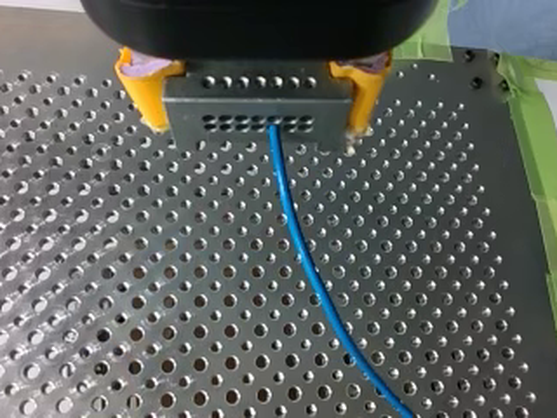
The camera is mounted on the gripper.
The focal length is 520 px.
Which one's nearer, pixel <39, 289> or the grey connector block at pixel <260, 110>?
the grey connector block at pixel <260, 110>

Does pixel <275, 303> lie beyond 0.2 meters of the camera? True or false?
true

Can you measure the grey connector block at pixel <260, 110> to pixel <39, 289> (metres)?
0.274 meters

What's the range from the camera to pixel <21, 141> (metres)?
0.365 meters

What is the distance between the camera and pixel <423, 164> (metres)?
0.434 meters

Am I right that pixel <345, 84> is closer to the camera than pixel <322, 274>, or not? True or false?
true

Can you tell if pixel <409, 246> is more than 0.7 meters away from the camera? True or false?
false

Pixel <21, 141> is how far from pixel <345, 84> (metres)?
0.321 meters

